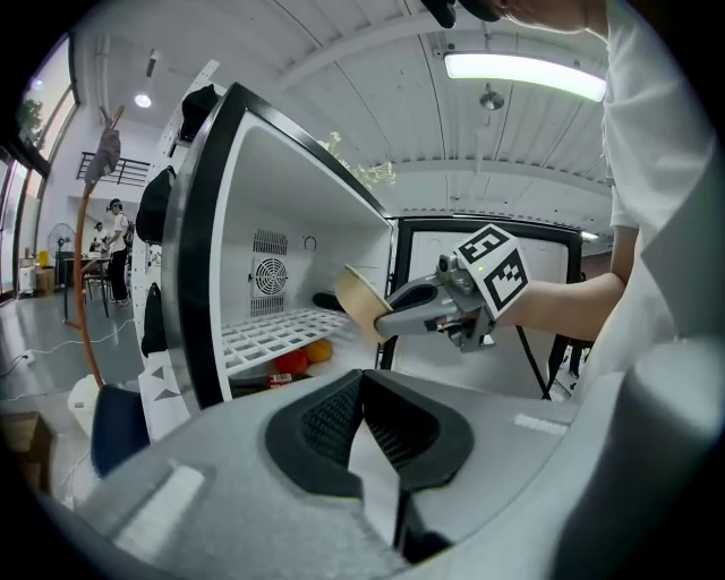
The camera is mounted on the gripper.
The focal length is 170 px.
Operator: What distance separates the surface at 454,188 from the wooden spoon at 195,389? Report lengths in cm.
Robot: Not in view
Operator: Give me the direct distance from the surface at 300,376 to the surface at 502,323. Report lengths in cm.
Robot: 37.6
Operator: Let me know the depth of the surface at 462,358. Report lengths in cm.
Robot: 33.9
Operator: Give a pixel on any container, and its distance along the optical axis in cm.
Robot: 360,305, 21.4 cm
